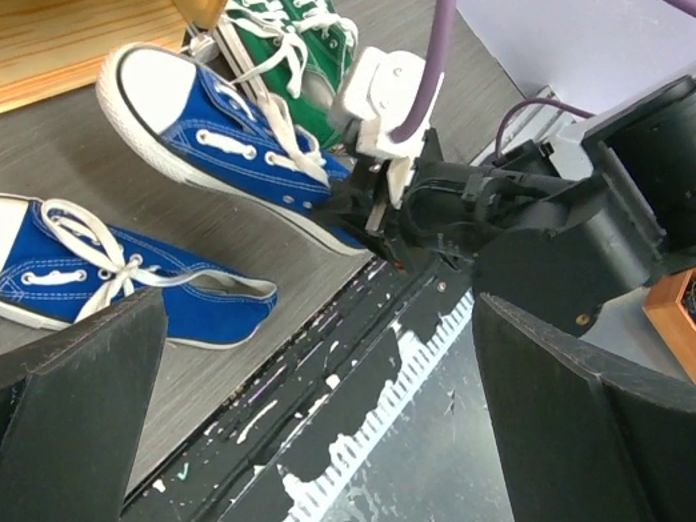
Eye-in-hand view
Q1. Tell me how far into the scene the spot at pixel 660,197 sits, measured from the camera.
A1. Around 25.7 centimeters.

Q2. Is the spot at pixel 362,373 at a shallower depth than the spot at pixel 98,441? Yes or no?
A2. No.

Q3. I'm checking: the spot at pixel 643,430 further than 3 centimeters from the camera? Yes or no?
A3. Yes.

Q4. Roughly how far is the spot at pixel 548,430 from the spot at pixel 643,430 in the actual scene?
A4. Around 3.0 centimeters.

